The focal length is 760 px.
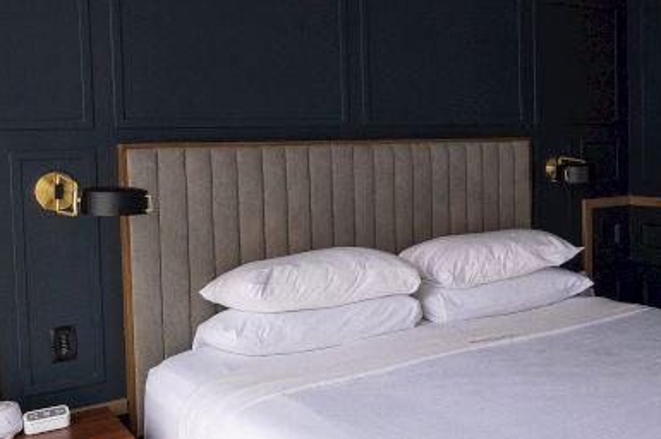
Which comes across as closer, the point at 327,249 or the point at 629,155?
the point at 327,249

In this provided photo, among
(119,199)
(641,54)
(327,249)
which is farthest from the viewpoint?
(641,54)

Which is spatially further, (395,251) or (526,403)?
(395,251)

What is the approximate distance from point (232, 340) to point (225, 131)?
2.73 feet

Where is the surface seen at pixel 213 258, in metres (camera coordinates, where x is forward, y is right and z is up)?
(2.80, -0.42, -0.14)

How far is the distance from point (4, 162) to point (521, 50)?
7.78 feet

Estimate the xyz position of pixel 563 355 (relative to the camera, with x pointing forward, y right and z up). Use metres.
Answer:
(2.38, 0.74, -0.43)

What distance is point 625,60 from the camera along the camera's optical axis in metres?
4.08

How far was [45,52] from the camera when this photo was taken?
255cm

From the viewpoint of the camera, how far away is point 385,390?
212 cm

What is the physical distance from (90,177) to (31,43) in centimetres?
47

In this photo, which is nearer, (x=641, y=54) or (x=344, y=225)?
(x=344, y=225)

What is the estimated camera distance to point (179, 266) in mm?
2737

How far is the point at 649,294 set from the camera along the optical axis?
4104 millimetres

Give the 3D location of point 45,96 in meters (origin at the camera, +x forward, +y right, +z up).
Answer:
(2.56, -0.93, 0.40)

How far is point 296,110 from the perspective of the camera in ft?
9.94

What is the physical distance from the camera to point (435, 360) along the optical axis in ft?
7.76

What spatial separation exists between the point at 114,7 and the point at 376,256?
1.25 m

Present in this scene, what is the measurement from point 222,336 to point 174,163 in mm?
632

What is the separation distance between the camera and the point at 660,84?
13.0 feet

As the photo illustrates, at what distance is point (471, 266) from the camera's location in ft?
9.54

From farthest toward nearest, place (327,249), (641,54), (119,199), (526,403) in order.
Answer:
(641,54), (327,249), (119,199), (526,403)

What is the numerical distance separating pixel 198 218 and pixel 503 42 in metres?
1.78
